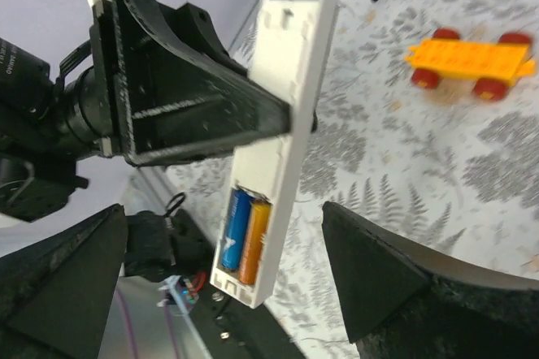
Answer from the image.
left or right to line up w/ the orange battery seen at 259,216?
Right
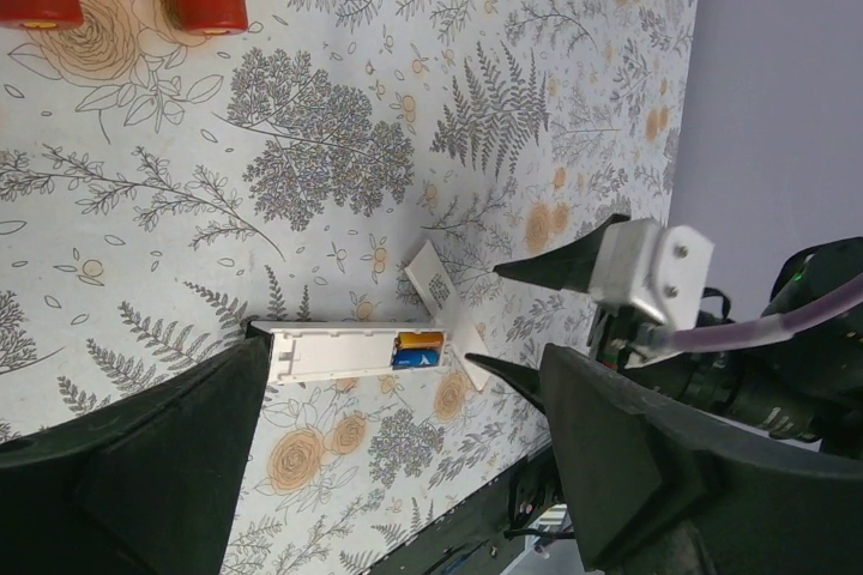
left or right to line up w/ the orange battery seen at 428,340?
Right
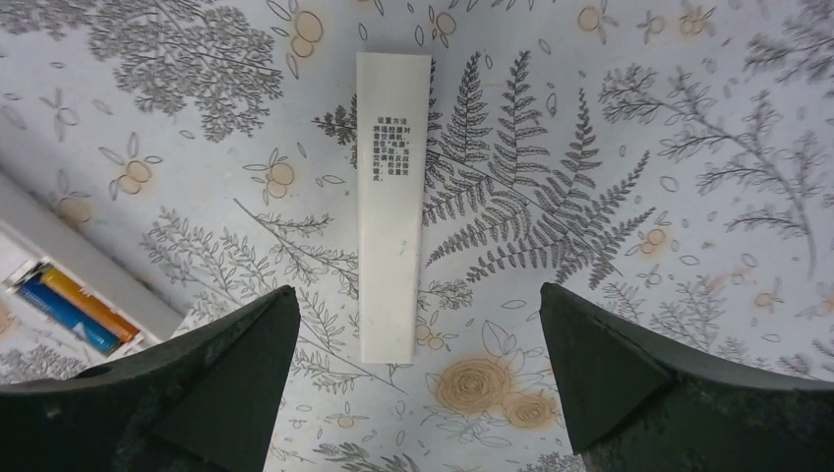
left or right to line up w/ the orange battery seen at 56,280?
Left
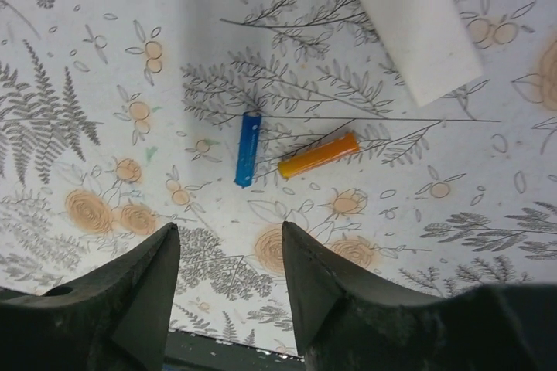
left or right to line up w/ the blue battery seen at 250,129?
Right
